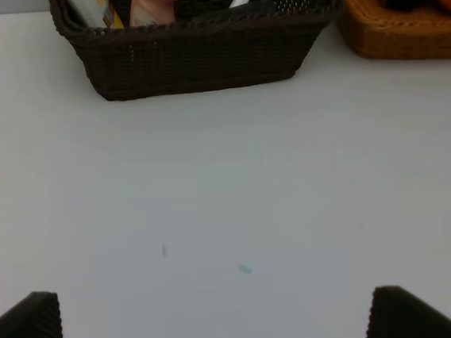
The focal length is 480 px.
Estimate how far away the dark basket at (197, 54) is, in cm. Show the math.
Actual span ≈ 20.0 cm
Edges: (73, 47), (311, 47)
Span in pixels = 311 - 73 = 238 px
Distance = focal length · actual span / span in pixels = 480 · 20.0 / 238 = 40.3 cm
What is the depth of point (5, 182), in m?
0.37
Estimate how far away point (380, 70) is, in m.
0.49
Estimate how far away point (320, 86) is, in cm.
46.5
